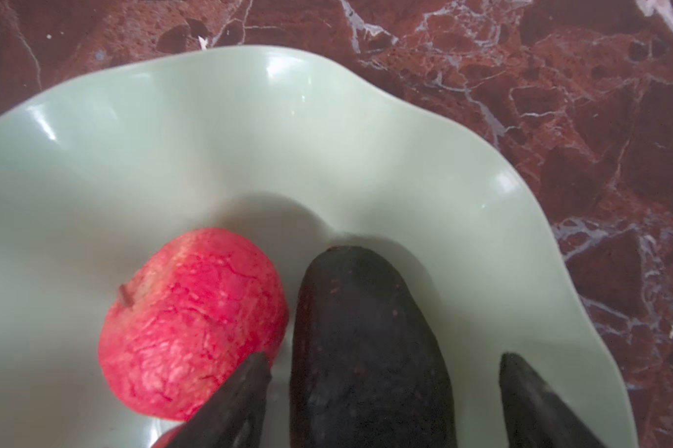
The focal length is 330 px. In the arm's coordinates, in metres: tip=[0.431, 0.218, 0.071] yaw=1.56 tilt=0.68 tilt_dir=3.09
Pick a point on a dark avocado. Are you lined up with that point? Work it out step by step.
Dark avocado: pixel (370, 382)
Going straight down, the gripper lands at: (375, 366)
Offset right in the picture: about -0.001 m
Offset up in the picture: about -0.003 m
Picture right, in the arm's axes = (cos(yaw), sin(yaw)) = (cos(1.56), sin(1.56)) = (0.011, 1.000)
Picture up, in the arm's axes = (-sin(yaw), cos(yaw)) = (-1.000, 0.011)
Move = offset right * picture right + offset up * picture up = -0.001 * (0.011, 1.000) + (-0.003) * (-1.000, 0.011) = (0.003, -0.001) m
New position = tip + move = (0.431, 0.218) + (0.003, -0.001) = (0.434, 0.217) m
Length of the move = sqrt(0.003^2 + (-0.001)^2) = 0.003 m
Lined up (within 0.02 m)? 0.003 < 0.02, so yes
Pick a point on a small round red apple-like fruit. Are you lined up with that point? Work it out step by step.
Small round red apple-like fruit: pixel (200, 310)
Going straight down, the gripper lands at: (375, 366)
Offset right in the picture: about -0.052 m
Offset up in the picture: about 0.015 m
Picture right, in the arm's axes = (cos(yaw), sin(yaw)) = (cos(1.56), sin(1.56)) = (0.011, 1.000)
Picture up, in the arm's axes = (-sin(yaw), cos(yaw)) = (-1.000, 0.011)
Move = offset right * picture right + offset up * picture up = -0.052 * (0.011, 1.000) + 0.015 * (-1.000, 0.011) = (-0.016, -0.052) m
New position = tip + move = (0.431, 0.218) + (-0.016, -0.052) = (0.415, 0.166) m
Length of the move = sqrt((-0.016)^2 + (-0.052)^2) = 0.054 m
Lined up (within 0.02 m)? 0.054 >= 0.02, so no
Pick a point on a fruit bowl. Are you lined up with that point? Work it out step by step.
Fruit bowl: pixel (242, 138)
Going straight down, the gripper lands at: (375, 366)
Offset right in the picture: about -0.044 m
Offset up in the picture: about 0.066 m
Picture right, in the arm's axes = (cos(yaw), sin(yaw)) = (cos(1.56), sin(1.56)) = (0.011, 1.000)
Picture up, in the arm's axes = (-sin(yaw), cos(yaw)) = (-1.000, 0.011)
Move = offset right * picture right + offset up * picture up = -0.044 * (0.011, 1.000) + 0.066 * (-1.000, 0.011) = (-0.066, -0.043) m
New position = tip + move = (0.431, 0.218) + (-0.066, -0.043) = (0.365, 0.175) m
Length of the move = sqrt((-0.066)^2 + (-0.043)^2) = 0.079 m
Lined up (within 0.02 m)? 0.079 >= 0.02, so no
